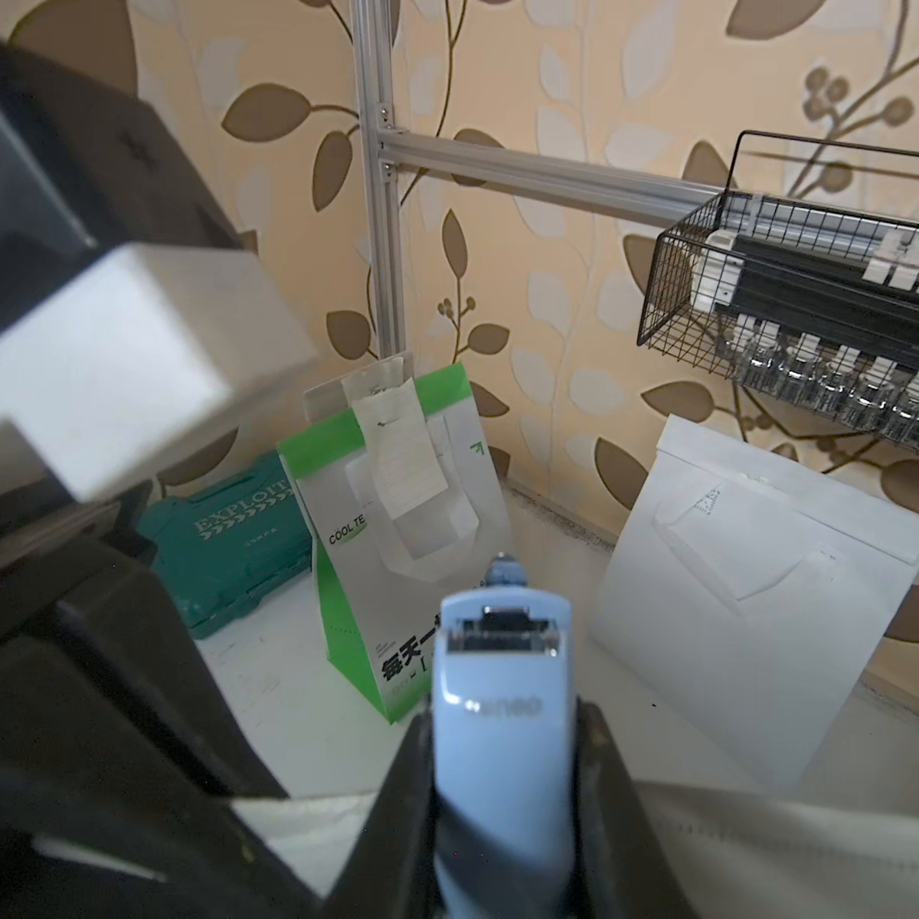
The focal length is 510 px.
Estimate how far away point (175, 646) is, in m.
0.128
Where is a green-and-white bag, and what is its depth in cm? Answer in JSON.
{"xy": [388, 563], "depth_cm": 47.4}
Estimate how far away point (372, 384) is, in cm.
49.2
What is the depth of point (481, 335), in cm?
71.4
